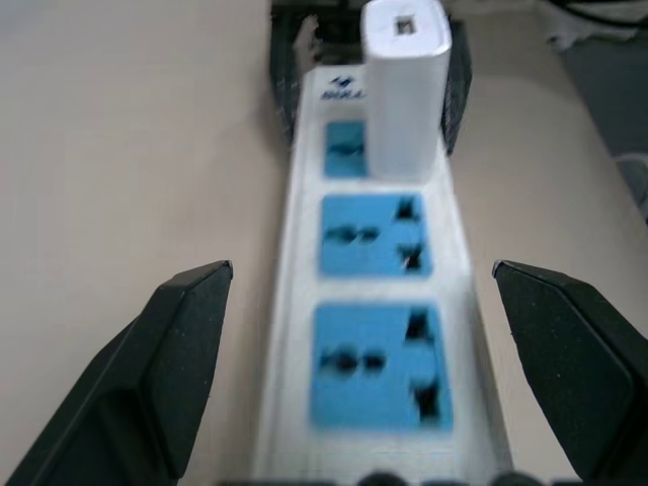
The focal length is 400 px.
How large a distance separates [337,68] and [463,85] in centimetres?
6.0

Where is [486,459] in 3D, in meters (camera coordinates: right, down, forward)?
(0.036, 0.048, 0.089)

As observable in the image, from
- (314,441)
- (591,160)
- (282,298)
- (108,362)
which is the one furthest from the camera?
(591,160)

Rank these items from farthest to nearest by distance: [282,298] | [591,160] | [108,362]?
[591,160] > [282,298] > [108,362]

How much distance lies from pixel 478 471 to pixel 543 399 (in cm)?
2.2

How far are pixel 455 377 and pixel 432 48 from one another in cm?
9.3

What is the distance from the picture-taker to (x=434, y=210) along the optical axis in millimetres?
138

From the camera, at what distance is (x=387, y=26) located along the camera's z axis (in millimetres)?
126

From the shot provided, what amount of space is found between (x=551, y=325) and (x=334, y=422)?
51 millimetres

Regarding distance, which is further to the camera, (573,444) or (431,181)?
(431,181)

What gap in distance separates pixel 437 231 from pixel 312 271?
1.72 inches

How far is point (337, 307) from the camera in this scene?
4.52 inches

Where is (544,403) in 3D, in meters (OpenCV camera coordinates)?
(0.045, 0.033, 0.081)

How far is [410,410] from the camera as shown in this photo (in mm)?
97

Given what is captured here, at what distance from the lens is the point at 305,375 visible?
4.01 inches

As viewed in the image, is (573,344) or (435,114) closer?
(573,344)

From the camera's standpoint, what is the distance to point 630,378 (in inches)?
2.31

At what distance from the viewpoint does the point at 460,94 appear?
0.604 feet

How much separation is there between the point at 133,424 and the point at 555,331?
0.076 m

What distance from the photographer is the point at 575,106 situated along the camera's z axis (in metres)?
0.232

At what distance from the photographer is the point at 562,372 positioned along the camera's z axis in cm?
7.4

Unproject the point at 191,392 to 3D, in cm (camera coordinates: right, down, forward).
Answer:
(-2.5, 2.8, 7.5)

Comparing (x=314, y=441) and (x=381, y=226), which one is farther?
(x=381, y=226)
